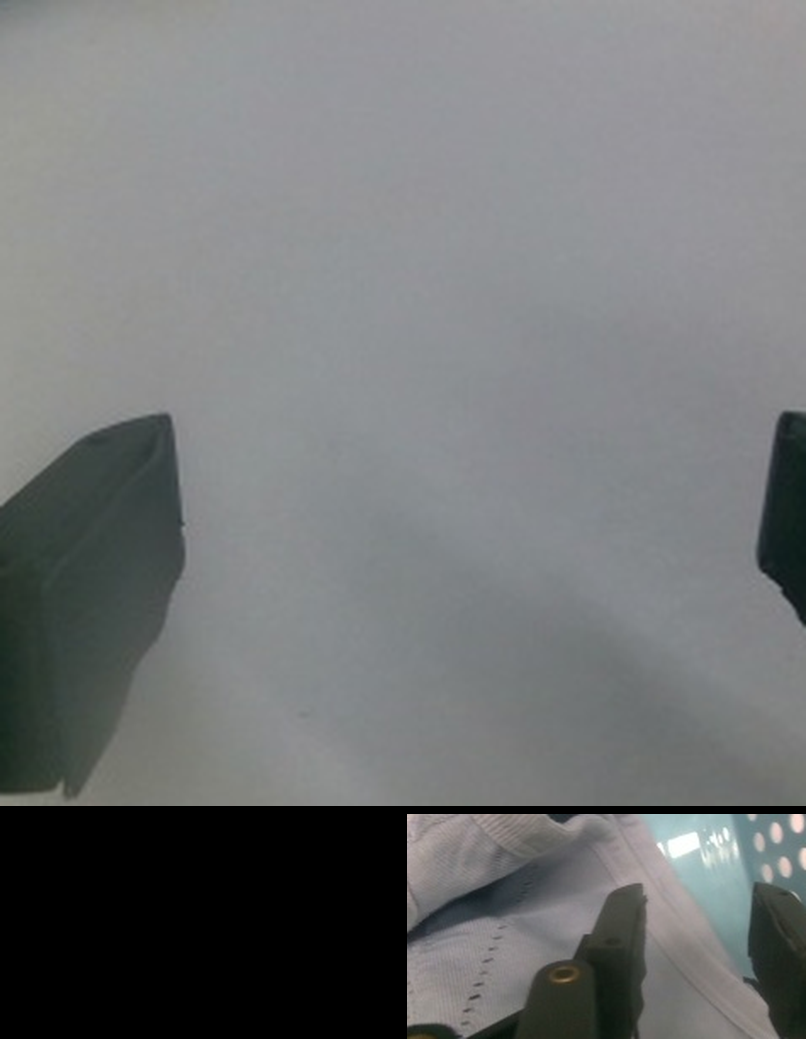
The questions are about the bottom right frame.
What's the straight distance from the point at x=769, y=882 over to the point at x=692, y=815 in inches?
Around 2.0 inches.
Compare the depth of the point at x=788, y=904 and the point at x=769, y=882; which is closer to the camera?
Closer: the point at x=788, y=904
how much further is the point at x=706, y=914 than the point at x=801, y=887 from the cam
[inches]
The point at x=706, y=914 is farther by 1.7 inches.
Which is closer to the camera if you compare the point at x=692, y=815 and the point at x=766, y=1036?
The point at x=766, y=1036, by the look of it.
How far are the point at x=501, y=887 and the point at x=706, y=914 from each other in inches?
I get 3.7 inches.
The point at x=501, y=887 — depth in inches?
Its depth is about 5.6 inches.
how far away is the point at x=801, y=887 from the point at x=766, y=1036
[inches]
Somewhere around 2.3 inches.
